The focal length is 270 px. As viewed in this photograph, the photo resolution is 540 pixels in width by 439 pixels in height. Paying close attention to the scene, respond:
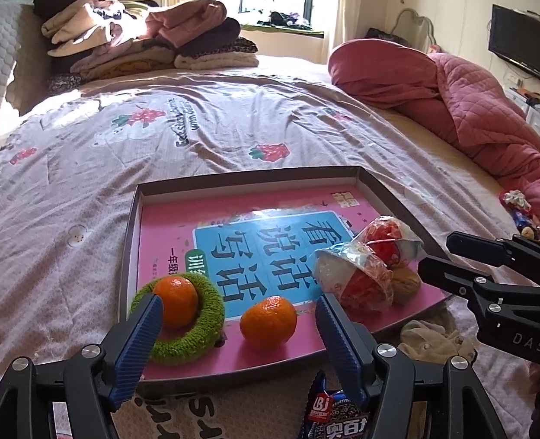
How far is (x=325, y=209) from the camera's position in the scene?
0.323 metres

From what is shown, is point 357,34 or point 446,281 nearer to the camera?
point 446,281

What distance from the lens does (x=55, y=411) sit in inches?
4.17

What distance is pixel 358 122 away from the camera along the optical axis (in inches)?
23.25

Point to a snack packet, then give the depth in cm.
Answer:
(327, 427), 12.0 cm

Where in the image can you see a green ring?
(212, 324)

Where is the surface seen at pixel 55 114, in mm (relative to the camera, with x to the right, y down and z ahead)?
(-556, -288, 496)

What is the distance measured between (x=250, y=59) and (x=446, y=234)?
1.110 metres

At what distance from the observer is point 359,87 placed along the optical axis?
768mm

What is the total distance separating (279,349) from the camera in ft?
0.596

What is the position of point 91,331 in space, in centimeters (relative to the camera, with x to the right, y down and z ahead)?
(-14.0, 9.0, 16.5)

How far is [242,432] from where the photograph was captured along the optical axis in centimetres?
13.2

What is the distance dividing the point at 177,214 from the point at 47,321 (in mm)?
182

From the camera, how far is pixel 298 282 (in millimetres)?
232

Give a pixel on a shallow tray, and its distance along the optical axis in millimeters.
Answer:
[135, 207], 261 millimeters

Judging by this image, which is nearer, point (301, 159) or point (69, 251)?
point (69, 251)

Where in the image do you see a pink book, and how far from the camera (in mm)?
(177, 215), 286 mm

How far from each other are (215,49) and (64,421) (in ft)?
4.098

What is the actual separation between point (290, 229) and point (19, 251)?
315 mm

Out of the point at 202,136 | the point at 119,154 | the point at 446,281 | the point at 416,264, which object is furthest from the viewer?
the point at 202,136

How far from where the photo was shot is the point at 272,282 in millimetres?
230

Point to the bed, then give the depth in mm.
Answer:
(72, 172), 323 mm
